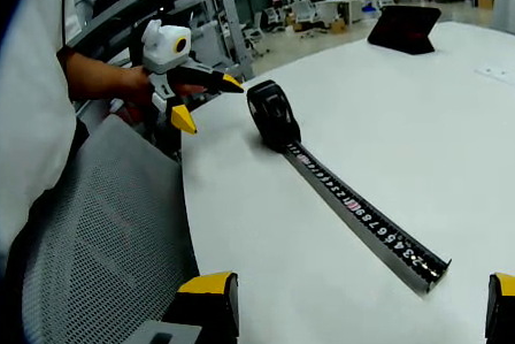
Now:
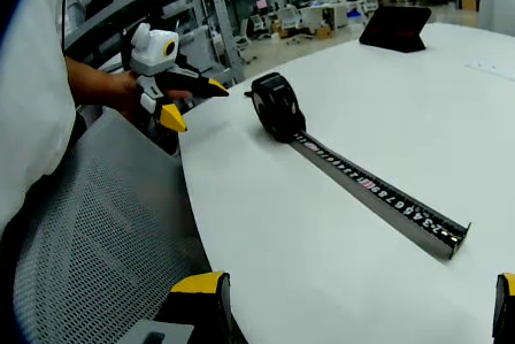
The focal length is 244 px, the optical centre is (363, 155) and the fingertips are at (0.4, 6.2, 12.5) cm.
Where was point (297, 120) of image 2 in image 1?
[291, 129]
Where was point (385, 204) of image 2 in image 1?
[367, 229]
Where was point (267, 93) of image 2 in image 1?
[260, 103]
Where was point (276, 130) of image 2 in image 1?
[269, 141]
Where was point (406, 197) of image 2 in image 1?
[390, 223]
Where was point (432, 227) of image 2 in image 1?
[413, 258]
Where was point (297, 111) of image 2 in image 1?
[291, 120]
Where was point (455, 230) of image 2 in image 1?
[436, 264]
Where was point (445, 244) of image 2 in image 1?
[422, 279]
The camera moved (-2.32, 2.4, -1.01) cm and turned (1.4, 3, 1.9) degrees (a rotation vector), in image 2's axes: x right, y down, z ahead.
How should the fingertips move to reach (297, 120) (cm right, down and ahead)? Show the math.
Match in image 1: (291, 129)
Lens distortion: small
Corrected for the turn = (291, 129) rotated by (-1.4, -3, -1.9) degrees = (276, 137)
Parallax in x = 276 - 297 = -21 px
Pixels from centre = 276 - 363 = -87 px
Depth = (focal length * move right - pixels from centre * move ahead) / parallax = (244 * (-2.32) - (-87) * (-1.01)) / (-21) = (-566.08 - 87.87) / (-21) = -653.95 / (-21) = 31.1 cm
Right of the camera: about -8.8 cm
Down from the camera: about -4.7 cm
Offset = (right, down, depth) - fingertips = (-8.8, -4.7, 31.1) - (0.4, 6.2, 12.5) = (-9.2, -10.9, 18.6) cm
Between the fingers? no
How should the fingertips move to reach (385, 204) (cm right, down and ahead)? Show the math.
Match in image 1: (367, 229)
Lens distortion: small
Corrected for the turn = (367, 229) rotated by (-1.4, -3, -1.9) degrees = (357, 236)
Parallax in y = 236 - 204 = 32 px
Pixels from centre = 236 - 155 = 81 px
Depth = (focal length * move down - pixels from centre * move ahead) / parallax = (244 * 2.4 - 81 * (-1.01)) / 32 = (585.6 - (-81.81)) / 32 = 667.41 / 32 = 20.9 cm
Right of the camera = (x - centre x) * depth / focal length = (385 - 363) * 20.9 / 244 = 1.9 cm
Down from the camera = (y - centre y) * depth / focal length = (204 - 155) * 20.9 / 244 = 4.2 cm
Offset = (right, down, depth) - fingertips = (1.9, 4.2, 20.9) - (0.4, 6.2, 12.5) = (1.5, -2.0, 8.4) cm
Between the fingers? no
